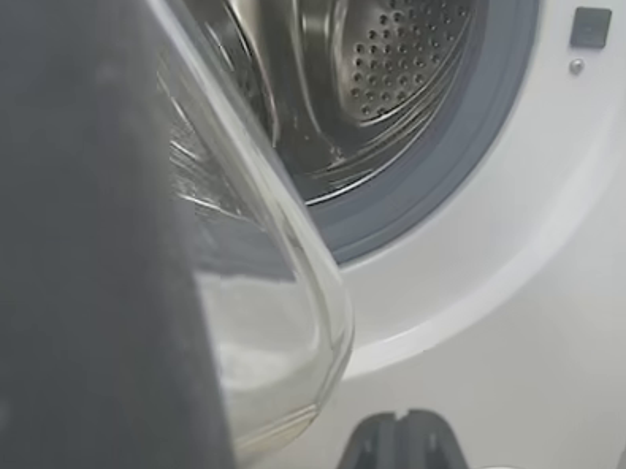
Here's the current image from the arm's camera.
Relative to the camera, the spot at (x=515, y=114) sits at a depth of 18.0 inches.
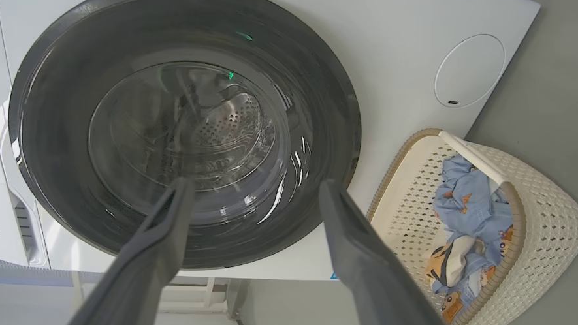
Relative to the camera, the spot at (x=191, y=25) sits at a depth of 12.9 inches.
